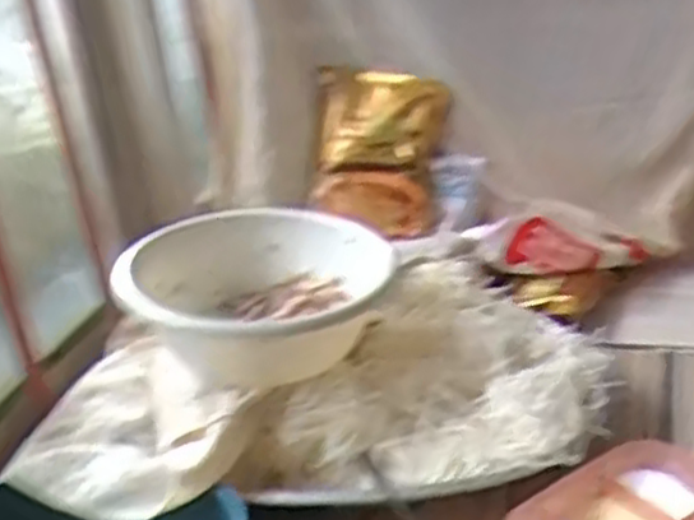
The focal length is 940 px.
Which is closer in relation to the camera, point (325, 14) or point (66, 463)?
point (66, 463)

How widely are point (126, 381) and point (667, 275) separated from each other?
0.670 meters

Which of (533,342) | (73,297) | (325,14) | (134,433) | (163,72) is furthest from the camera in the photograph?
(325,14)

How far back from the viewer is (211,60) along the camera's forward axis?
1.397 metres

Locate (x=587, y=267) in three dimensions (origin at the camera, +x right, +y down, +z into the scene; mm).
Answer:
(288, 8, 1122)

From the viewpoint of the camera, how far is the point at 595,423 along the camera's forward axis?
32.92 inches

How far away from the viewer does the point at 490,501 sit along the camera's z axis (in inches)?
30.97

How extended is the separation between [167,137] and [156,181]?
2.74 inches

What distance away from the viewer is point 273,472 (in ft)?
2.731

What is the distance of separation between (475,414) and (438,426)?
3.9 centimetres

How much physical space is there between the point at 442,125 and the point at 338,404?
535 mm

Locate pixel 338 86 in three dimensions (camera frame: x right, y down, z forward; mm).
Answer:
(-11, -236, 1278)

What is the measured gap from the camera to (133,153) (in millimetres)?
1233

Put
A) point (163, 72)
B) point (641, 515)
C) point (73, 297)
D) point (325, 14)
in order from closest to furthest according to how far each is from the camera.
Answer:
point (641, 515) → point (73, 297) → point (163, 72) → point (325, 14)

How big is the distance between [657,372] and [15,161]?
75.0 cm

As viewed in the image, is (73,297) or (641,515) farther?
(73,297)

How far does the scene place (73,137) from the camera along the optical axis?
3.473ft

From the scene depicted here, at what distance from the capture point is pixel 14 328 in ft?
3.042

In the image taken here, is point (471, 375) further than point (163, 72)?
No

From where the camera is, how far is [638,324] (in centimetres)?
108.5

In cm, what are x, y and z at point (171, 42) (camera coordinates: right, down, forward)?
(-23.0, -28.6, 124.2)

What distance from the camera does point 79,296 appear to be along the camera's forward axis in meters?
1.073

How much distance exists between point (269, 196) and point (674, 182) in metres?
0.546
